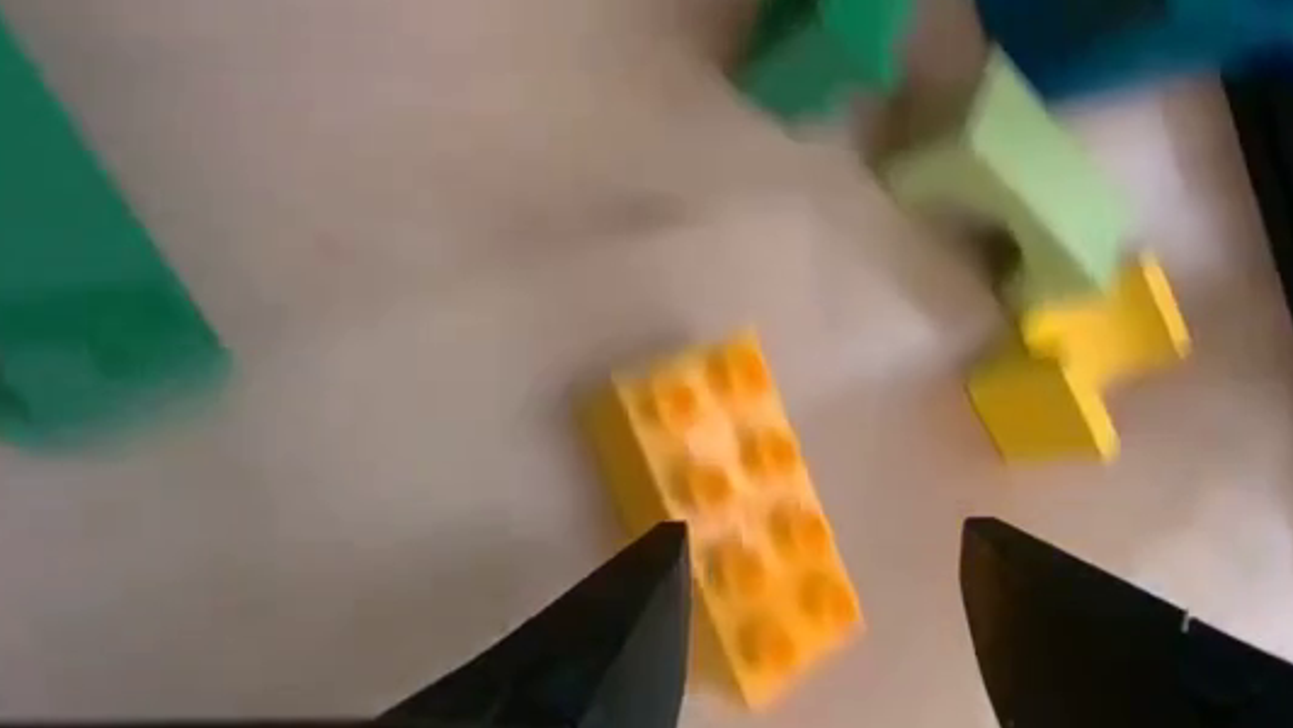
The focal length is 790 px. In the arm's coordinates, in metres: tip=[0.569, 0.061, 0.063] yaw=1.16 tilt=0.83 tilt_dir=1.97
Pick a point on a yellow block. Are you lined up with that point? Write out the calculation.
Yellow block: pixel (690, 428)
Spot straight below the gripper: (625, 573)
Gap right in the picture ~ -0.001 m
Gap up in the picture ~ 0.025 m
Picture right, in the arm's axes = (cos(yaw), sin(yaw)) = (cos(1.16), sin(1.16)) = (0.399, 0.917)
Picture up, in the arm's axes = (-sin(yaw), cos(yaw)) = (-0.917, 0.399)
Move = gap right * picture right + gap up * picture up = -0.001 * (0.399, 0.917) + 0.025 * (-0.917, 0.399) = (-0.023, 0.009) m
Goal = tip + move = (0.569, 0.061) + (-0.023, 0.009) = (0.546, 0.070) m
Distance to move = sqrt((-0.023)**2 + 0.009**2) = 0.025 m
Lined up (within 0.02 m)? 0.025 >= 0.02, so no
